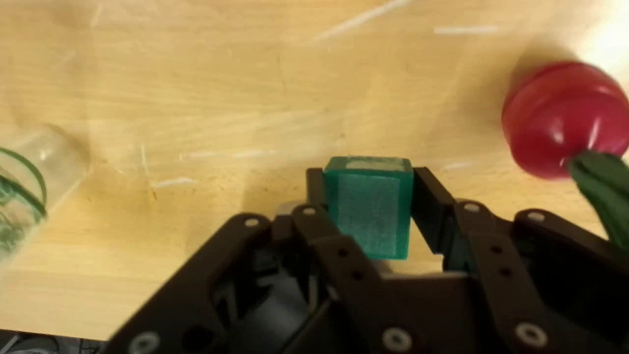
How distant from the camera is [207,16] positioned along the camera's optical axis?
0.689 feet

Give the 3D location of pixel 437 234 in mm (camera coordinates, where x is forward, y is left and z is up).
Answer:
(138, -46, -21)

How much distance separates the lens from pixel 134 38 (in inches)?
8.86

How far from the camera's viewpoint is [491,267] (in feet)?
0.292

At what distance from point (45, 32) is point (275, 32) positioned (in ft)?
0.505

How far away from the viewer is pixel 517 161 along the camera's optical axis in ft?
0.602

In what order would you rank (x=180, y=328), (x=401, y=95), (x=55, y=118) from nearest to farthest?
1. (x=180, y=328)
2. (x=401, y=95)
3. (x=55, y=118)

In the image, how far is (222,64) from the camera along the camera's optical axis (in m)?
0.224

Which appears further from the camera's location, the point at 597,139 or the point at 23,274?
the point at 23,274

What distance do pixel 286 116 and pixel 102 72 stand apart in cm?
12.8

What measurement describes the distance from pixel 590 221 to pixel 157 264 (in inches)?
14.07

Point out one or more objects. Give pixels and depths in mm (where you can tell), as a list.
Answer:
- clear cups [54,157]
- small green block [371,211]: 154 mm

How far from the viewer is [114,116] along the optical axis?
26.0 cm

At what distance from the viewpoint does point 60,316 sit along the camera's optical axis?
439 millimetres

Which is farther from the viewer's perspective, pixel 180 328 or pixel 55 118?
pixel 55 118

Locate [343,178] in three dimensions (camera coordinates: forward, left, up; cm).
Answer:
(15.3, -1.2, 0.0)

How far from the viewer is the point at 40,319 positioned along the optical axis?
451mm
